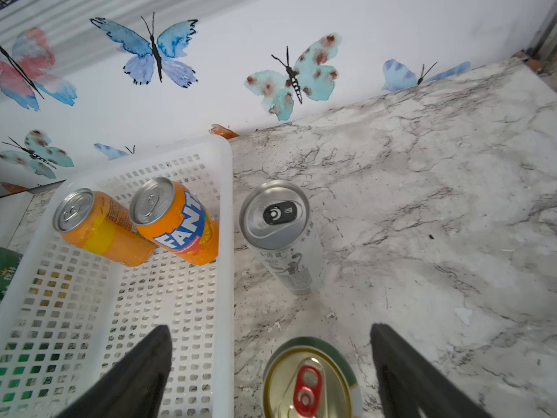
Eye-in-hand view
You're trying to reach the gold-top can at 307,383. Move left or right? right
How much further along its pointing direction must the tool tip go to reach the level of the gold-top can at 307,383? 2.1cm
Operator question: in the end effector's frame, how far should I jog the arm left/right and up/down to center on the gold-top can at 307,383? right 2.5cm; down 6.5cm
